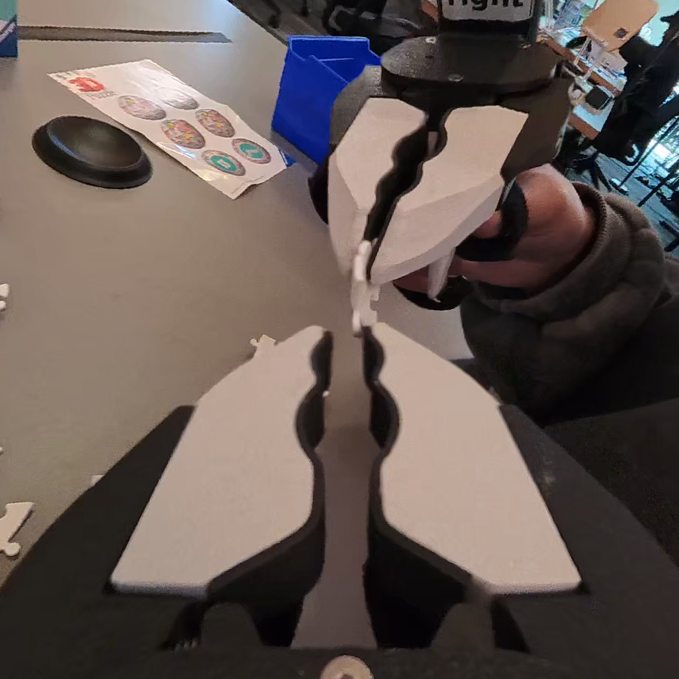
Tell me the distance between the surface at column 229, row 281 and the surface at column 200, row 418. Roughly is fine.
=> 12 inches
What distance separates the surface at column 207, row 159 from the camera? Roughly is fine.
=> 19 inches
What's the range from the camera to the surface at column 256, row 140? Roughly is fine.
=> 22 inches
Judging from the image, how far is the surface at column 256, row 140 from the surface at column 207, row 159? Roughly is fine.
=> 4 inches
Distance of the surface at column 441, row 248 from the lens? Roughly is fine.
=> 6 inches
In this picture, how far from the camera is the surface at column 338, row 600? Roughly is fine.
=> 10 inches
